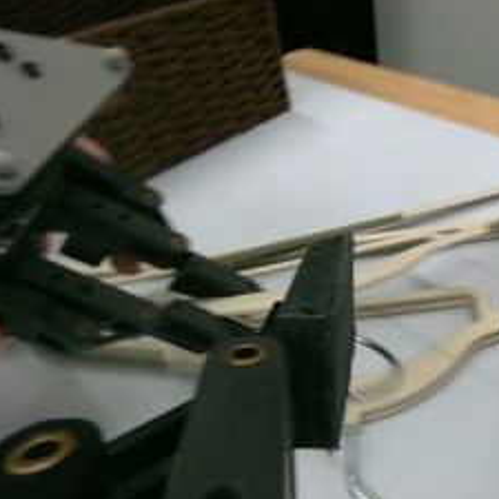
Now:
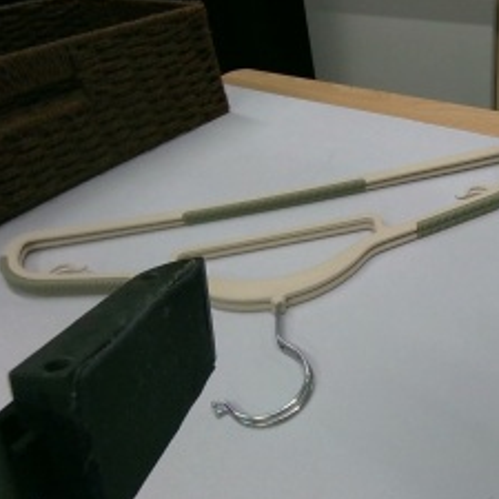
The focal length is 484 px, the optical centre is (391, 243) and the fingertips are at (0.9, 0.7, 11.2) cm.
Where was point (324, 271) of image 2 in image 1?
[416, 377]
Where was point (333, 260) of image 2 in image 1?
[427, 358]
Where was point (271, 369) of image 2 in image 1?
out of view
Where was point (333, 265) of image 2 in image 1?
[428, 366]
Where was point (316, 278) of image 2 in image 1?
[405, 387]
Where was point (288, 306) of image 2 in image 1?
[363, 423]
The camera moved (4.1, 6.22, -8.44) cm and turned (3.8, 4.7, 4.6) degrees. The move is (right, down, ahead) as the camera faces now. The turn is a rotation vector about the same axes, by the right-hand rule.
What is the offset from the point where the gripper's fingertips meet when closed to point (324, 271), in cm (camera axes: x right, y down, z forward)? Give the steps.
Same point in image 1: (416, 377)
Lens distortion: small
Corrected for the turn = (416, 377) rotated by (-3.8, -4.7, -4.6) degrees = (389, 411)
Disparity in y = 411 - 271 = 140 px
Pixels from centre = 411 - 243 = 168 px
Depth = (focal length * move down - pixels from centre * move ahead) / disparity = (484 * 6.22 - 168 * (-8.44)) / 140 = (3010.48 - (-1417.92)) / 140 = 4428.4 / 140 = 31.6 cm
Right of the camera = (x - centre x) * depth / focal length = (324 - 391) * 31.6 / 484 = -4.4 cm
Down from the camera = (y - centre y) * depth / focal length = (271 - 243) * 31.6 / 484 = 1.8 cm
From the fingertips = (right, down, depth) - fingertips = (-4.4, 1.8, 31.6) - (0.9, 0.7, 11.2) = (-5.3, 1.1, 20.4) cm
Between the fingers? no
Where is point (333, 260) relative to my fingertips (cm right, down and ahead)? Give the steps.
Same point in image 1: (427, 358)
Lens distortion: small
Corrected for the turn = (427, 358) rotated by (-3.8, -4.7, -4.6) degrees = (398, 390)
Disparity in y = 390 - 260 = 130 px
Pixels from centre = 390 - 243 = 147 px
Depth = (focal length * move down - pixels from centre * move ahead) / disparity = (484 * 6.22 - 147 * (-8.44)) / 130 = (3010.48 - (-1240.68)) / 130 = 4251.16 / 130 = 32.7 cm
Right of the camera = (x - centre x) * depth / focal length = (333 - 391) * 32.7 / 484 = -3.9 cm
Down from the camera = (y - centre y) * depth / focal length = (260 - 243) * 32.7 / 484 = 1.1 cm
From the fingertips = (right, down, depth) - fingertips = (-3.9, 1.1, 32.7) - (0.9, 0.7, 11.2) = (-4.8, 0.4, 21.5) cm
Between the fingers? no
